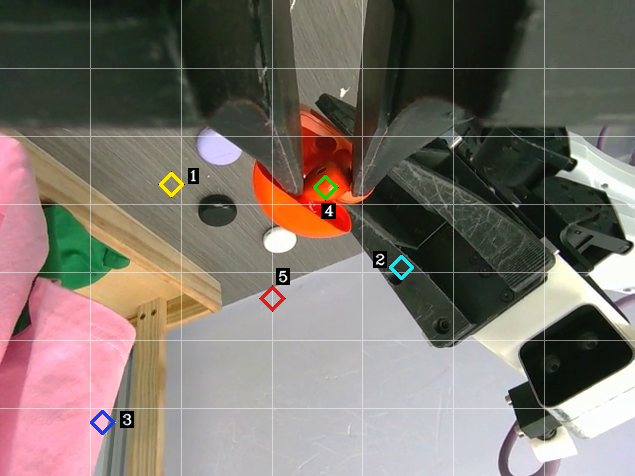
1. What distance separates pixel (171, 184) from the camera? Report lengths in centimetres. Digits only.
46.9
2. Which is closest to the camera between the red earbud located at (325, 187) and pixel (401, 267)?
red earbud located at (325, 187)
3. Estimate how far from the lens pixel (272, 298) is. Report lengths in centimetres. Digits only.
77.1
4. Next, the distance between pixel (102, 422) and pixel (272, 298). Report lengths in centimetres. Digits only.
53.6
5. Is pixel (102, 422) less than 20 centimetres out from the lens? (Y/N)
N.
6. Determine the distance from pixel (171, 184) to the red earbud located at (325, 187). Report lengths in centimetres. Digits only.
38.2
